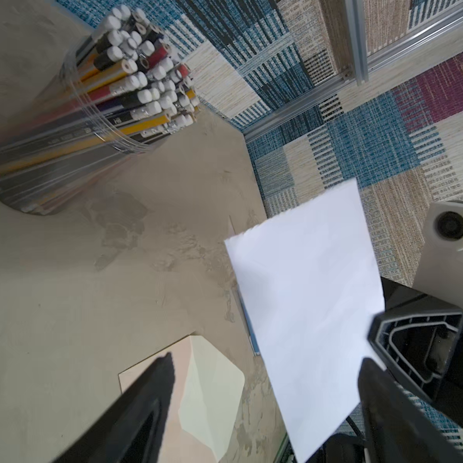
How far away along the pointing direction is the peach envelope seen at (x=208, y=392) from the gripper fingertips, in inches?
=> 6.8 in
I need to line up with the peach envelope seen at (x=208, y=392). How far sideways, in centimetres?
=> Left by 7.7 cm
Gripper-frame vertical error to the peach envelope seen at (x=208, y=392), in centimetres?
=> Down by 28.5 cm
